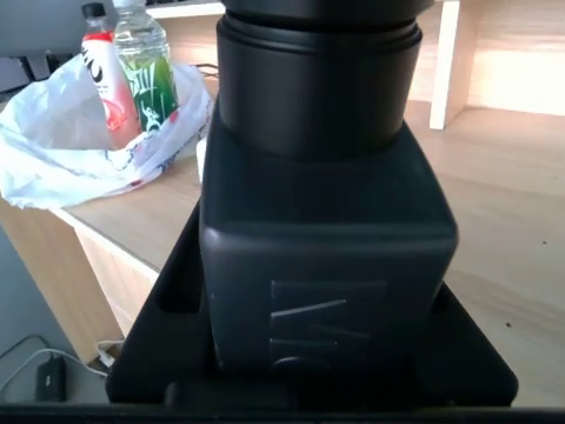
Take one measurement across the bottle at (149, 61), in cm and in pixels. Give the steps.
Real span ≈ 6.3 cm
Opposite edges: (122, 68), (169, 57)
Span in pixels = √((169 - 122)² + (68 - 57)²) = 48 px
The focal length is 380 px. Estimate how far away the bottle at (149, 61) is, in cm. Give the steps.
Depth = focal length × real span / span in pixels = 380 × 6.3 / 48 = 49.9 cm
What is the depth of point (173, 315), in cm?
7.8
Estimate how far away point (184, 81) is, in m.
0.574
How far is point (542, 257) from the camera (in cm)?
30.1
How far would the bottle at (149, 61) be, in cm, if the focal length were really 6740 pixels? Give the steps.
Depth = focal length × real span / span in pixels = 6740 × 6.3 / 48 = 884.6 cm
